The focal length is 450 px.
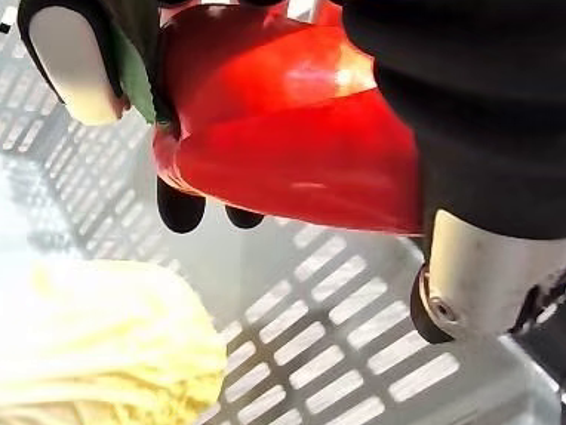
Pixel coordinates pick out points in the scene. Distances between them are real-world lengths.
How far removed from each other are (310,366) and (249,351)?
0.038m

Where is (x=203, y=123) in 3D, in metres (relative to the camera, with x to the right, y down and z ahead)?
(-0.019, -0.022, 0.106)

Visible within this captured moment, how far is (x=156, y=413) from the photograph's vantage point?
21.0 cm

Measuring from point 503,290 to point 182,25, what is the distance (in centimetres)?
9.4

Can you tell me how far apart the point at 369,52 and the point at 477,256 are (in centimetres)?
4.1

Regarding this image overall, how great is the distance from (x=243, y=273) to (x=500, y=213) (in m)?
0.200

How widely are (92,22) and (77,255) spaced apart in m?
0.263

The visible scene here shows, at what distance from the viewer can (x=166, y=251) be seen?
0.949ft

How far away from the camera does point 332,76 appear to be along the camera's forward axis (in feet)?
0.339

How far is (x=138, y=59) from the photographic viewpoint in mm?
99

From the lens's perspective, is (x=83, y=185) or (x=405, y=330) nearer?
(x=405, y=330)

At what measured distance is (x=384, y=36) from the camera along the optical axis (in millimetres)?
63

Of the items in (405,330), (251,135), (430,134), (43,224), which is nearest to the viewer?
(430,134)

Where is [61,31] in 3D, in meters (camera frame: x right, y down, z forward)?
(-0.049, -0.040, 0.093)

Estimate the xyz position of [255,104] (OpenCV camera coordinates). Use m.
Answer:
(-0.007, -0.025, 0.103)

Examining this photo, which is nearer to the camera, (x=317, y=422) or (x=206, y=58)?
(x=206, y=58)

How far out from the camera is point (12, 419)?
0.177 metres

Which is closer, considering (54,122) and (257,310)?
(257,310)

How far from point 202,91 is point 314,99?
2.7cm

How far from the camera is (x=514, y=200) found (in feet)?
0.235

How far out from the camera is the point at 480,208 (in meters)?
0.076

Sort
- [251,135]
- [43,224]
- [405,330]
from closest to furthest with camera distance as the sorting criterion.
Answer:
[251,135] < [405,330] < [43,224]

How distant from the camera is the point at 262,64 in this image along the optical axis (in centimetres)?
10.5
